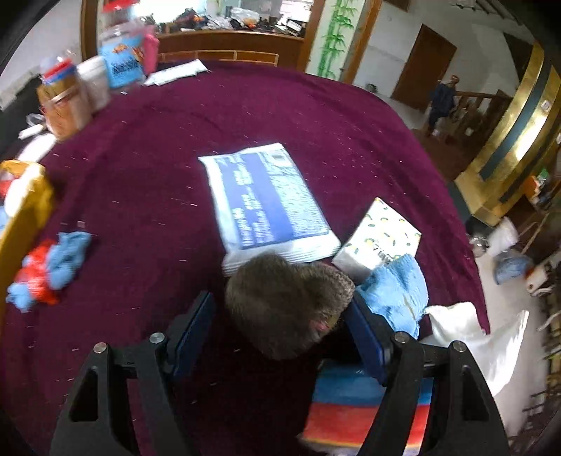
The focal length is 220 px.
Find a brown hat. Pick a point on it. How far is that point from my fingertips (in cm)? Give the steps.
Where the fingertips would meet: at (282, 295), depth ≈ 12.9 cm
Brown hat: at (288, 302), depth ≈ 9.7 cm
Forward = object depth − fingertip depth = 9.7 − 12.9 = -3.2 cm
Right of the fingertips ≈ 0.2 cm
Down from the fingertips ≈ -0.6 cm
Total distance = √(forward² + right² + down²) = √((-3.2)² + 0.2² + (-0.6)²) = 3.3 cm
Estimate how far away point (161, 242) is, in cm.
14.3
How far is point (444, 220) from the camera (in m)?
0.214
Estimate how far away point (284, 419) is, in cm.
9.4
